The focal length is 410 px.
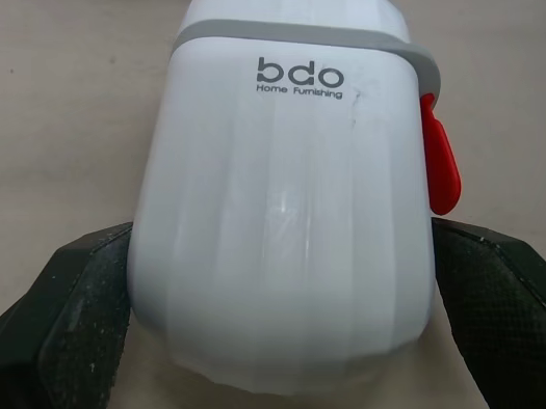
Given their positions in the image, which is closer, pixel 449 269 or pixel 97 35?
pixel 449 269

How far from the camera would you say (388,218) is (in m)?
0.07

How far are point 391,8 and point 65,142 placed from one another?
103 mm

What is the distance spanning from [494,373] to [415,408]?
0.068 feet

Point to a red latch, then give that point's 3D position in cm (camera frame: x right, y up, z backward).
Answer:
(440,156), at (4.0, 1.2, -9.9)

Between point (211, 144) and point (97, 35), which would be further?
point (97, 35)

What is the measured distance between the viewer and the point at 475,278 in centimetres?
7.8

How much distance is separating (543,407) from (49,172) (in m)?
0.13

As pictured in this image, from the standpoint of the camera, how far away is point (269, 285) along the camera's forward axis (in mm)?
68

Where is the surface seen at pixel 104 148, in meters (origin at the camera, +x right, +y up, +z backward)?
(-0.051, 0.017, -0.122)

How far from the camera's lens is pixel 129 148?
122 millimetres

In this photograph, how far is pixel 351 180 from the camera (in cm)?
7.8

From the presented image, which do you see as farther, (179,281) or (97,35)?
(97,35)

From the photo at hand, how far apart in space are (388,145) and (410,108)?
1.4 centimetres

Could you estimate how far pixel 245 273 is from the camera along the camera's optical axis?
69 millimetres

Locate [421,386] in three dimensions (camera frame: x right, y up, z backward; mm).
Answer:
(32, -40, -88)

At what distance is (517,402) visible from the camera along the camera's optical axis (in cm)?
6.8

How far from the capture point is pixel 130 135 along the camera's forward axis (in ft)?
0.41
